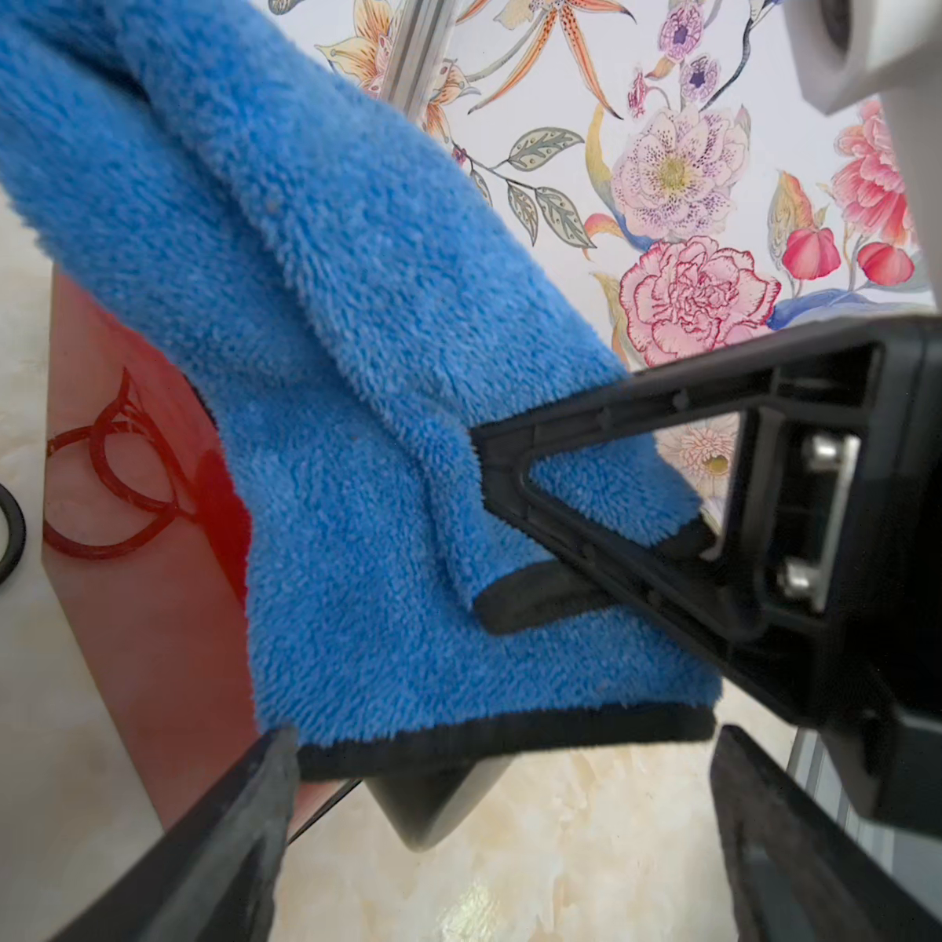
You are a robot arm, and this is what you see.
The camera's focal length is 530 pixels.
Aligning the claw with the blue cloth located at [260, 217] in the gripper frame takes 1.6 in left and 3.2 in up.
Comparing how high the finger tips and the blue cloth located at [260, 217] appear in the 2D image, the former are lower.
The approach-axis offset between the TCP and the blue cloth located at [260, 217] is 1.3 in.
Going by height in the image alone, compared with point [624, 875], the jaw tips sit higher.
